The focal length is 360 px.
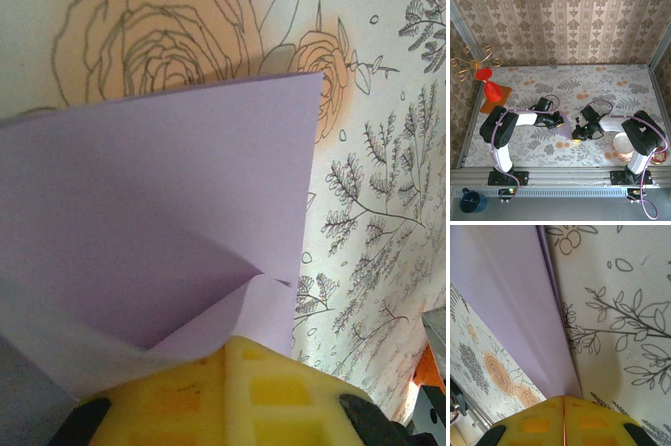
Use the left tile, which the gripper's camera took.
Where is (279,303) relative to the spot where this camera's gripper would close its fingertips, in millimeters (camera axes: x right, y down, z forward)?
(16, -12, 9)

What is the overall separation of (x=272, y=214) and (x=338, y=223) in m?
0.041

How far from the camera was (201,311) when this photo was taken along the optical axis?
8.1 cm

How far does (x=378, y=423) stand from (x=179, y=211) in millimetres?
47

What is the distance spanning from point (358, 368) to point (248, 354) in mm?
142

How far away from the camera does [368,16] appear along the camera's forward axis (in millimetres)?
92

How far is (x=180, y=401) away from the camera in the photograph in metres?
0.063

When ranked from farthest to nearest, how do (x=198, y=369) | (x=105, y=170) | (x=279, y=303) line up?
(x=279, y=303)
(x=198, y=369)
(x=105, y=170)

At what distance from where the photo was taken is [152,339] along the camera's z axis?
0.073m

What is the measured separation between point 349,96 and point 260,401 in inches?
3.12

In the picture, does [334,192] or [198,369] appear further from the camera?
[334,192]

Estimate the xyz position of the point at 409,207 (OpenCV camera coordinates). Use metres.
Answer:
(0.085, -0.007, 0.165)

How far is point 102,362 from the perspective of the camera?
6.5 cm

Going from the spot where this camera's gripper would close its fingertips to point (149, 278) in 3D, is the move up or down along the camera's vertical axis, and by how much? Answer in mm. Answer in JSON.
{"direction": "up", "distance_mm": 24}

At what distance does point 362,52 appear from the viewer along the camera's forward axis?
0.312ft

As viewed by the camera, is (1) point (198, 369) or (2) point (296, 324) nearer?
(1) point (198, 369)

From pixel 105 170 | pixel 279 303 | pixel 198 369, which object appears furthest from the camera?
pixel 279 303

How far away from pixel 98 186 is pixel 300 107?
0.160 ft

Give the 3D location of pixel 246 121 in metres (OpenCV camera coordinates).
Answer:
(0.005, -0.019, 0.069)

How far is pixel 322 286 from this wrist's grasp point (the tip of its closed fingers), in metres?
0.048

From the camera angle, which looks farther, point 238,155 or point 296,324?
point 296,324

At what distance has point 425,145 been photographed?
0.154 meters

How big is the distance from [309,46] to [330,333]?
110 mm

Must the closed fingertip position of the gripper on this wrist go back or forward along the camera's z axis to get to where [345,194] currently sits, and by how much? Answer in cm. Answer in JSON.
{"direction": "forward", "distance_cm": 2.1}

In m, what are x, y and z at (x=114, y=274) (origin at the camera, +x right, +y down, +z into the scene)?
(-0.018, 0.009, 0.061)

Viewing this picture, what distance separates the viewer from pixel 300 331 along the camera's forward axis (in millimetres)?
125

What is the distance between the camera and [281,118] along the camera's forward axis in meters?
0.076
